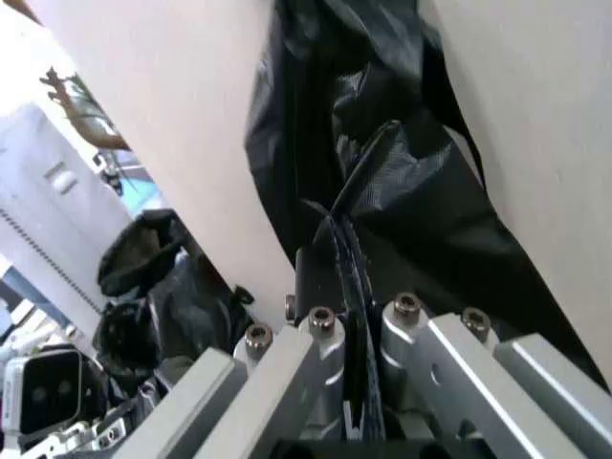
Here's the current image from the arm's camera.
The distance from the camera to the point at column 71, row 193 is 111.8 centimetres.
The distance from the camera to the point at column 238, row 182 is 64.8 centimetres.
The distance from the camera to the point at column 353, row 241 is 12.4 centimetres.
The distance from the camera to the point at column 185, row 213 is 79.9 centimetres.
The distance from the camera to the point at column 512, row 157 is 39.0 centimetres.
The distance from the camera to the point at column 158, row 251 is 108.6 centimetres.
